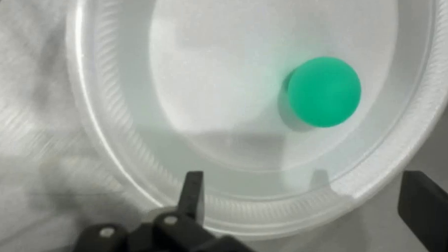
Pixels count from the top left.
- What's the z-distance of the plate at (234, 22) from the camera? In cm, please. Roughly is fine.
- 20 centimetres
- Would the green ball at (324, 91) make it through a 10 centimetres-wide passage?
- yes
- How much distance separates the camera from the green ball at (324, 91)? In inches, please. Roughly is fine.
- 8 inches
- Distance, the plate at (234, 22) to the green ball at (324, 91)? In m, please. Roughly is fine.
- 0.06 metres
